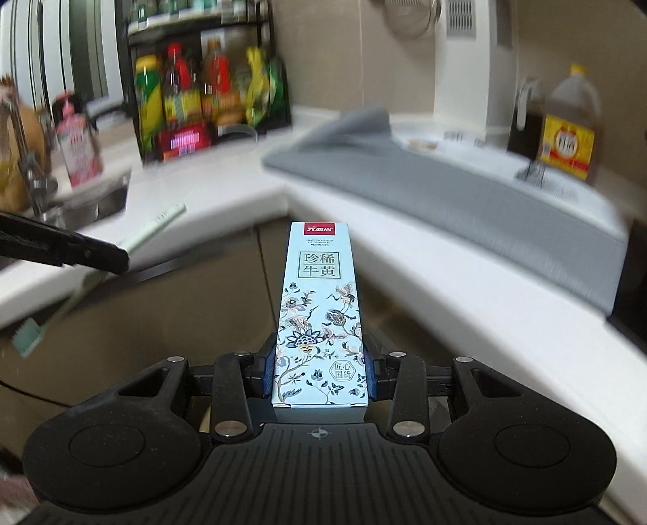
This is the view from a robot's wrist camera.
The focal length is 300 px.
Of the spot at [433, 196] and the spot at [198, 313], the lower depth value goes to the spot at [433, 196].
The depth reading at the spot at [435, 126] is 62.6 cm.
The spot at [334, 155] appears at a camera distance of 48.0 cm.
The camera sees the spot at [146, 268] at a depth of 35.4 cm.
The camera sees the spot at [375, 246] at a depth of 29.1 cm.
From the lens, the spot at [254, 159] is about 53.8 cm away.
